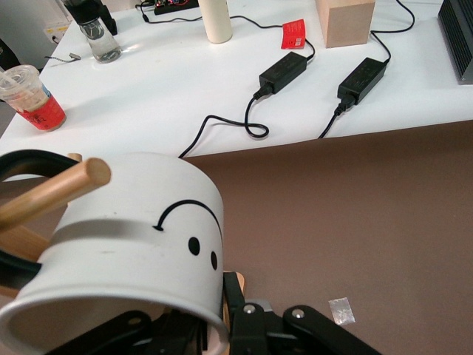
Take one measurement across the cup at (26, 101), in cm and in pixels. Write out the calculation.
Physical size ≈ 7.3 cm
Edge pixels: (15, 109), (46, 89)
Size in pixels = √((46 - 15)² + (109 - 89)²) = 37 px
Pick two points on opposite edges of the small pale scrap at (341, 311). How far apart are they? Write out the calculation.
Physical size ≈ 2.3 cm
Edge pixels: (333, 314), (350, 308)
Size in pixels = √((350 - 333)² + (314 - 308)²) = 18 px
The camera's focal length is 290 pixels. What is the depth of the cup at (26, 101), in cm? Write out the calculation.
Distance = focal length × physical size / size in pixels = 290 × 7.3 / 37 = 57.2 cm
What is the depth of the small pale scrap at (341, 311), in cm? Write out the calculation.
Distance = focal length × physical size / size in pixels = 290 × 2.3 / 18 = 37.1 cm
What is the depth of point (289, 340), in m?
0.10
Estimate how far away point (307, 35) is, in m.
0.71
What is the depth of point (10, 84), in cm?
57.1
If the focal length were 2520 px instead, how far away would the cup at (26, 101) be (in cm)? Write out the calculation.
Distance = focal length × physical size / size in pixels = 2520 × 7.3 / 37 = 497.2 cm
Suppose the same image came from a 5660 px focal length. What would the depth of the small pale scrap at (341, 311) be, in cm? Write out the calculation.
Distance = focal length × physical size / size in pixels = 5660 × 2.3 / 18 = 723.2 cm
